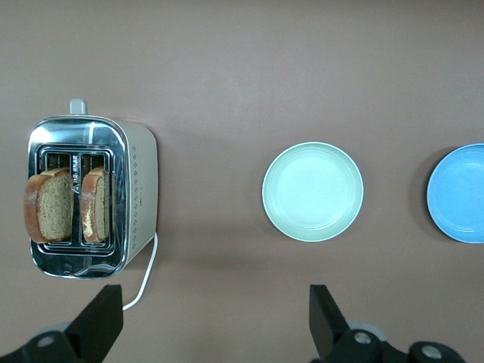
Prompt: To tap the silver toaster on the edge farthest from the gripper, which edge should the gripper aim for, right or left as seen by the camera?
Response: Left.

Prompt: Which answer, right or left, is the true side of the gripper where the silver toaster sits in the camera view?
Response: Left.

